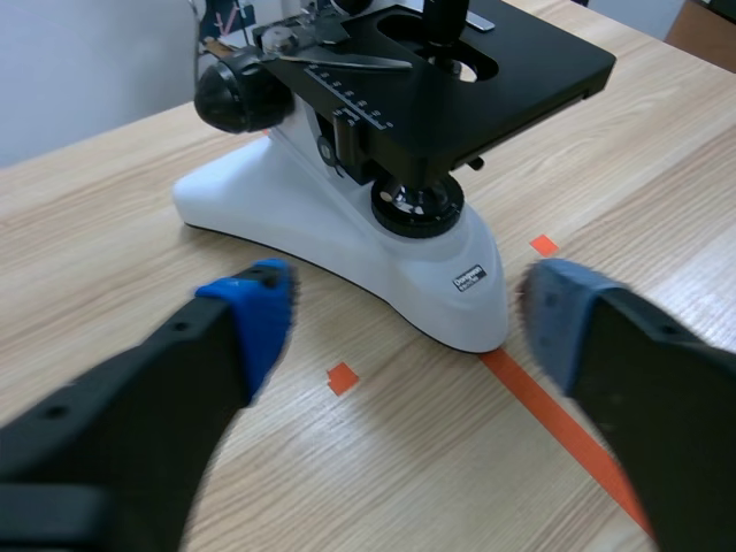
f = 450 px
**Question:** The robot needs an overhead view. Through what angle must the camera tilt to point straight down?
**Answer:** 37°

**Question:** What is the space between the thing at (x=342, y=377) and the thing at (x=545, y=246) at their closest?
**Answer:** 195mm

